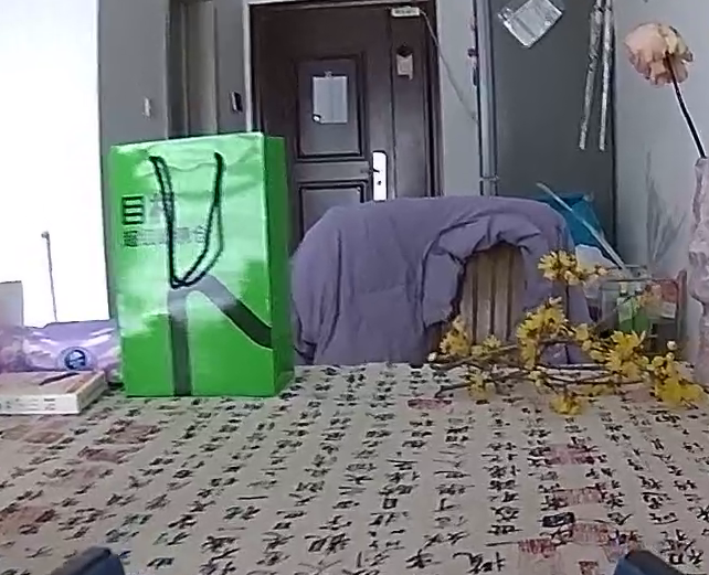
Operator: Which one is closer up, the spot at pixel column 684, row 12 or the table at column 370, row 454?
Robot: the table at column 370, row 454
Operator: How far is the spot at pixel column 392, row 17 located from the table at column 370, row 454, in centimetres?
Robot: 481.0 cm
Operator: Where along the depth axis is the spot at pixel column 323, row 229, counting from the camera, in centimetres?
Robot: 154.2 cm
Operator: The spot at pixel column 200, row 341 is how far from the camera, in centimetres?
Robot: 84.7 cm
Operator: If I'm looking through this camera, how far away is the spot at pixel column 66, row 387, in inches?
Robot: 32.1 in
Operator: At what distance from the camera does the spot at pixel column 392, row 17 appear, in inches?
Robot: 199.8 in
